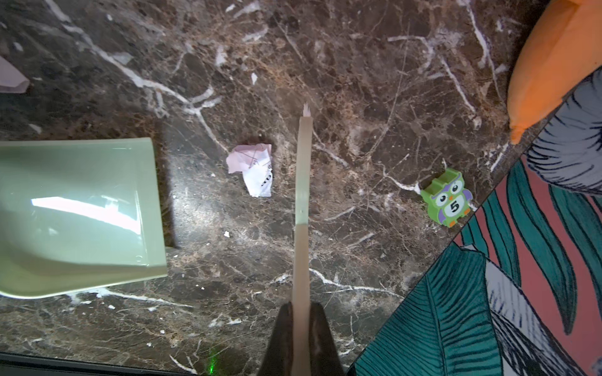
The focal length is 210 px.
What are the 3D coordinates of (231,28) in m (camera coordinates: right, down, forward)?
(-0.056, -0.131, 0.177)

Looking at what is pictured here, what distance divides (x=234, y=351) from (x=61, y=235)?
256 mm

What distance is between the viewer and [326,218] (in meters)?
0.268

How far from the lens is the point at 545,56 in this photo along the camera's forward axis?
0.678 ft

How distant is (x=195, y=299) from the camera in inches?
10.58

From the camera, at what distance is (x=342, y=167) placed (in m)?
0.246

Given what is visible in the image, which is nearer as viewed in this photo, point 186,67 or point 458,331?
point 186,67

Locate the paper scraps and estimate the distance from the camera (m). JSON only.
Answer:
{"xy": [254, 169], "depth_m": 0.221}

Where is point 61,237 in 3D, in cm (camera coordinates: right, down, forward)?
(-21.4, 3.5, 19.0)

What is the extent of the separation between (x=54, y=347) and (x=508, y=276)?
0.614 m

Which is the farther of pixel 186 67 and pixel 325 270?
pixel 325 270

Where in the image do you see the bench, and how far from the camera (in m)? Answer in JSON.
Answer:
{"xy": [358, 82], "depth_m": 0.215}

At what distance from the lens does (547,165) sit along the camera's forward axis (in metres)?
0.330

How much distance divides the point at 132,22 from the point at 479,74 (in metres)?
0.344

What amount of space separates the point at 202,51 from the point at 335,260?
26.7cm

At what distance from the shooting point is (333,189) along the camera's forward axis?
25.4cm

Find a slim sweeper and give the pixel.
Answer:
(301, 195)

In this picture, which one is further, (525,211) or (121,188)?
(525,211)

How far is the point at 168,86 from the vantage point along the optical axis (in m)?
0.182

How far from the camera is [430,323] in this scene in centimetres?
38.1
